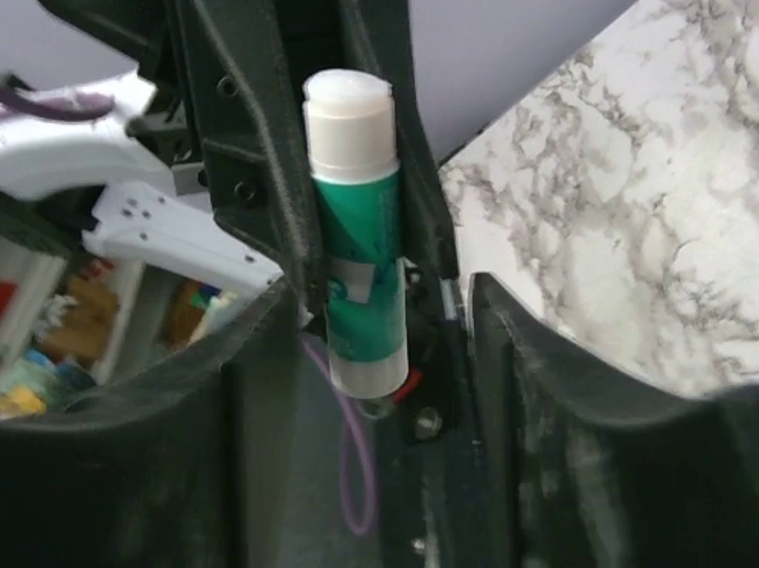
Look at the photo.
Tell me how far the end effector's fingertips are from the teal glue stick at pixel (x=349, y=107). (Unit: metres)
~0.054 m.
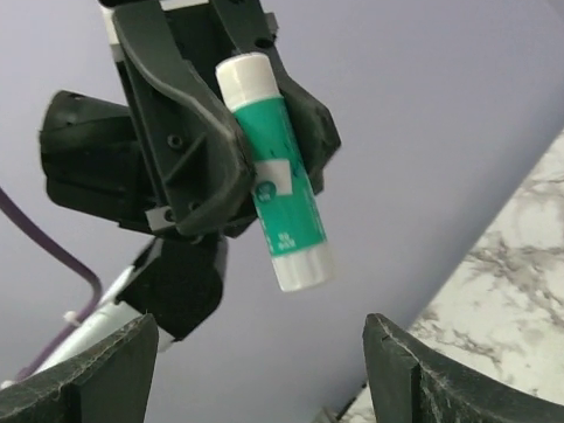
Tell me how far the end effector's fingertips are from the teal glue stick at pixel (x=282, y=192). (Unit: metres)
~0.044 m.
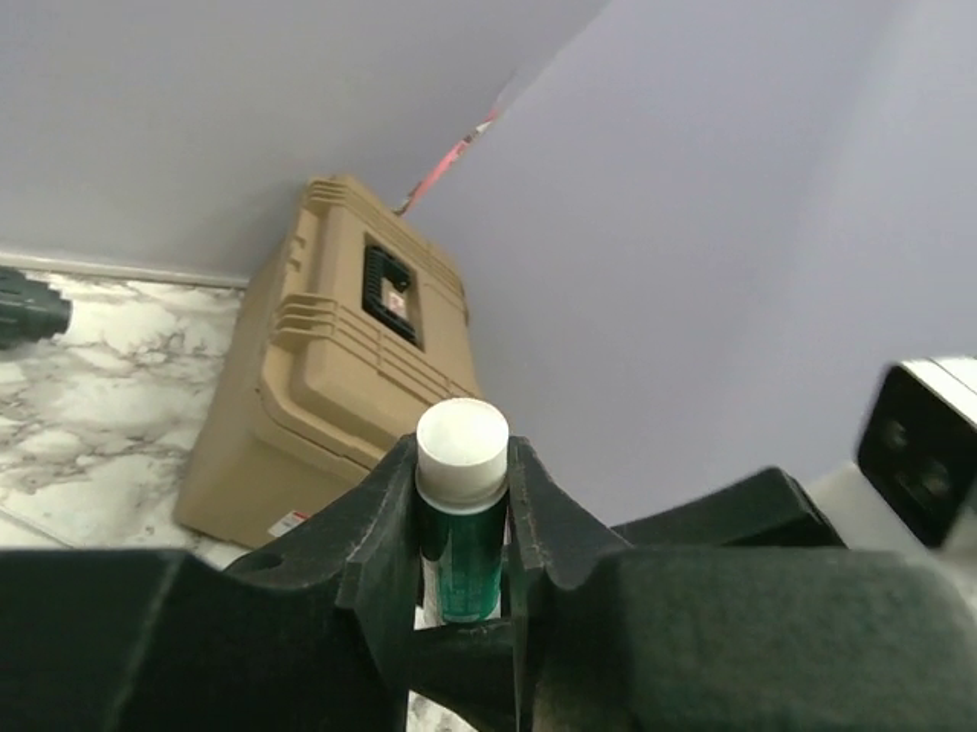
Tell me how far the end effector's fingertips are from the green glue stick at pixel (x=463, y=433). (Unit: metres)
~0.029 m.
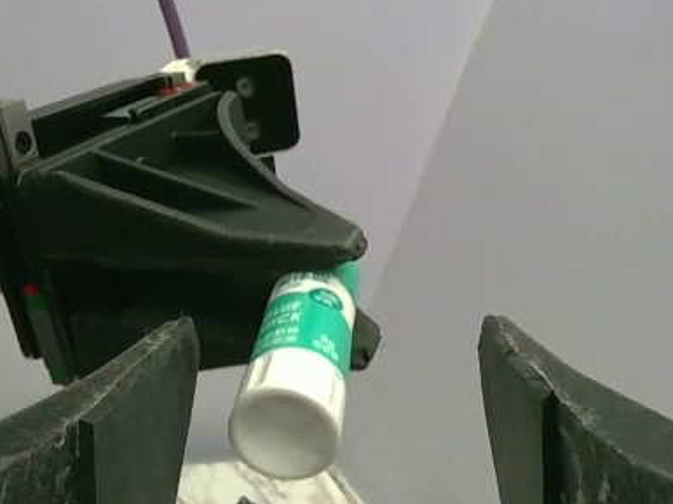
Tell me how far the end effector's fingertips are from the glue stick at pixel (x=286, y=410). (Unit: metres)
~0.039 m.
